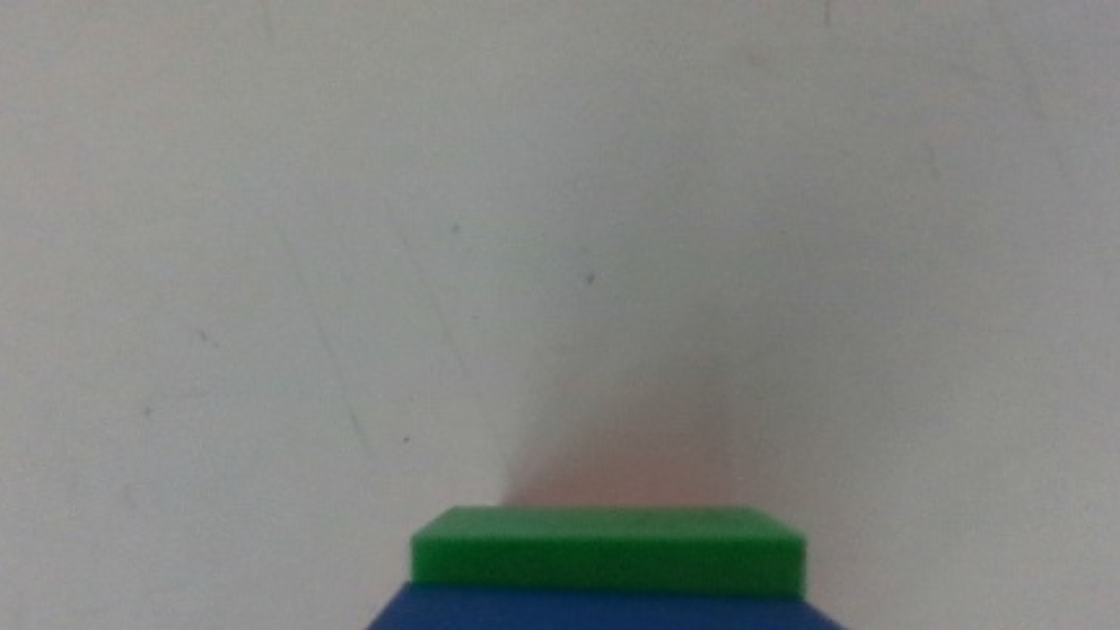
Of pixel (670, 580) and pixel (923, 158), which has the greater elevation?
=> pixel (670, 580)
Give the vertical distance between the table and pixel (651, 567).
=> ~5.4cm
